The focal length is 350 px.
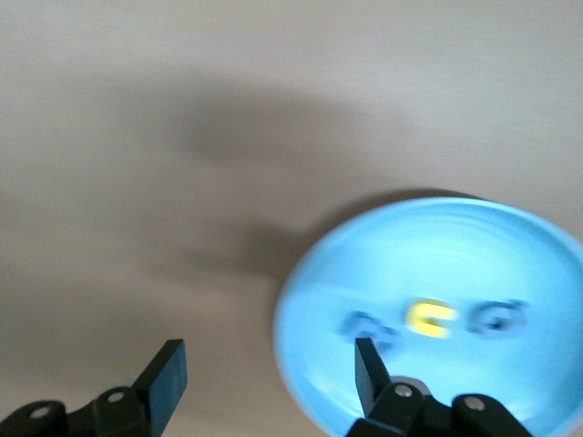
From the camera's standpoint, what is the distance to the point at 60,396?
30.7cm

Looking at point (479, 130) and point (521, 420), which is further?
point (521, 420)

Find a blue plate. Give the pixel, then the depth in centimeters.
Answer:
(428, 274), 22.3 centimeters

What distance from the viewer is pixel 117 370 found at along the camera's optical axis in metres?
0.29

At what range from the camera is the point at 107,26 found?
0.21 meters

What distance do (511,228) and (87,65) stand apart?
10.71 inches

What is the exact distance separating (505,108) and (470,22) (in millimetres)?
50

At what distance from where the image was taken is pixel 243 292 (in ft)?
0.82

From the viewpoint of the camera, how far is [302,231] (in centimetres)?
23.1

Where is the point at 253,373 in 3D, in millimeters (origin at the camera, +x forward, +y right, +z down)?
(272, -31, 119)

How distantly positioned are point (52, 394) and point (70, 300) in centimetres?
10.4

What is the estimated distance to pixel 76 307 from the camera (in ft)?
0.90

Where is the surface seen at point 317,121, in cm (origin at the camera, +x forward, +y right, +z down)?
(20.9, 1.4, -5.8)

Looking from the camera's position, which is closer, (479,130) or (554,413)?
(479,130)

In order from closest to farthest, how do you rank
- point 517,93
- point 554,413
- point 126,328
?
point 517,93, point 554,413, point 126,328

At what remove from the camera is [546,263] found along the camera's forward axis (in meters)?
0.21

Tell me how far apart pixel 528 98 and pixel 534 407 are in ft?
0.65

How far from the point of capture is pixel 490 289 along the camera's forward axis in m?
0.22
